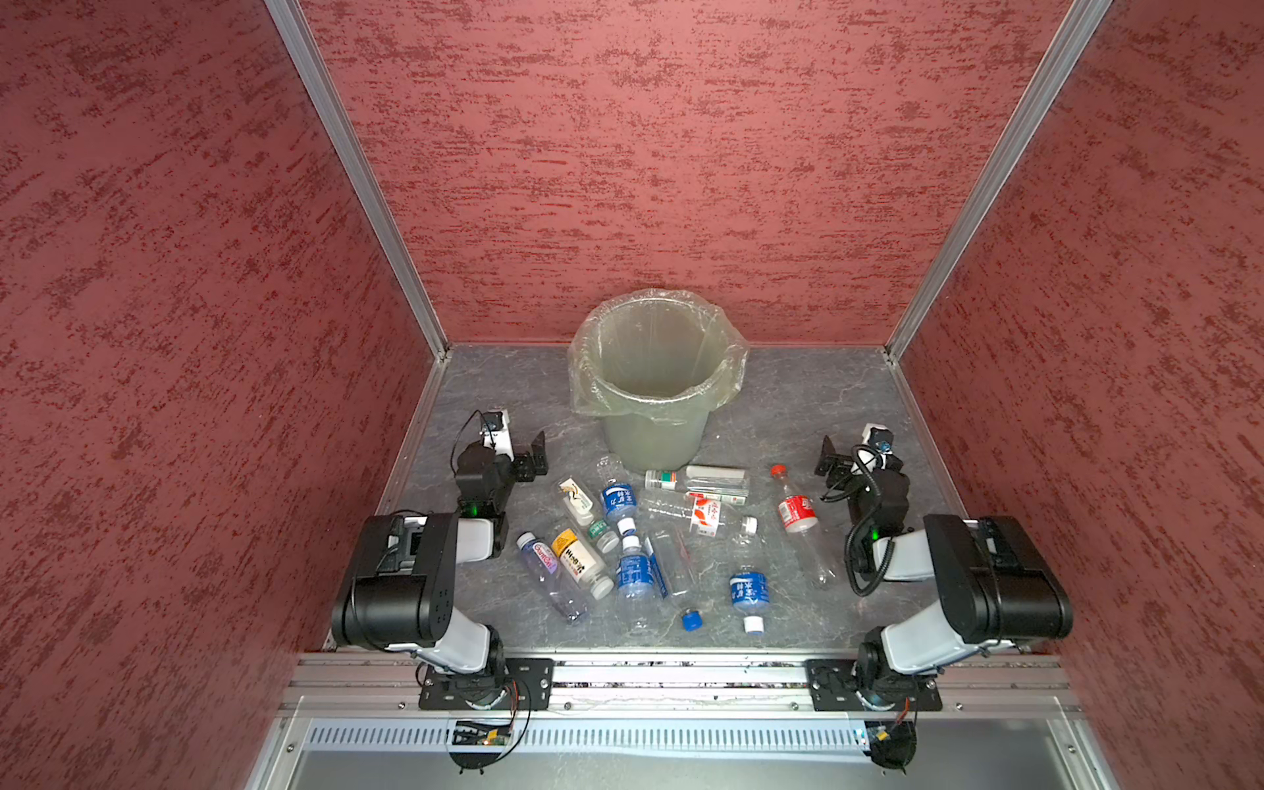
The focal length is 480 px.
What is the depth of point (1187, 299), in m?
0.595
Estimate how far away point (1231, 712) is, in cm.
54.8
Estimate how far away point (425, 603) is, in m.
0.454
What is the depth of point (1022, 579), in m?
0.468
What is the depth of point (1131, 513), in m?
0.664
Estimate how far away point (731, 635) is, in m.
0.809
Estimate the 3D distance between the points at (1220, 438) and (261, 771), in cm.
135.0
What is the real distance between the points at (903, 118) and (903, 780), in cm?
156.3
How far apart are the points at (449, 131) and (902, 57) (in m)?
0.773
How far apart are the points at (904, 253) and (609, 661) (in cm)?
102.1
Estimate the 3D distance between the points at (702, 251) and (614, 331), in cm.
28.7
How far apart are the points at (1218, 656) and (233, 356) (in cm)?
129.7
